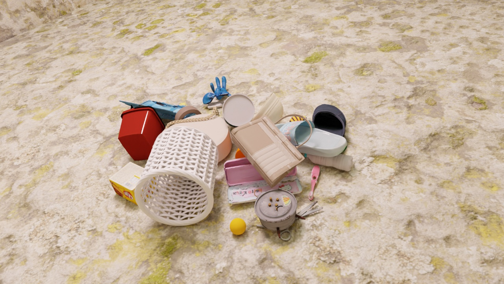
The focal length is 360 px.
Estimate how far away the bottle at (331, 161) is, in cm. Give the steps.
Edge pixels: (307, 154), (353, 165)
Real span across the view: about 13.4 cm
Span in pixels = sqrt((353 - 307)^2 + (165 - 154)^2) = 47 px
Distance = focal length * real span / span in pixels = 360 * 13.4 / 47 = 102.6 cm
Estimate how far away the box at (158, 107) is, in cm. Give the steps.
Edge pixels: (119, 101), (196, 113)
Real span across the view: about 28.1 cm
Span in pixels = sqrt((196 - 119)^2 + (113 - 101)^2) = 78 px
Distance = focal length * real span / span in pixels = 360 * 28.1 / 78 = 129.7 cm
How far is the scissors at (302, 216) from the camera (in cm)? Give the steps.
Edge pixels: (256, 227), (317, 202)
Real span across the view: about 16.5 cm
Span in pixels = sqrt((317 - 256)^2 + (227 - 202)^2) = 66 px
Distance = focal length * real span / span in pixels = 360 * 16.5 / 66 = 90.0 cm
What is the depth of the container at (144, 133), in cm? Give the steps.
Edge pixels: (141, 106), (141, 160)
Real span across the view: about 17.8 cm
Span in pixels = 160 - 106 = 54 px
Distance = focal length * real span / span in pixels = 360 * 17.8 / 54 = 118.7 cm
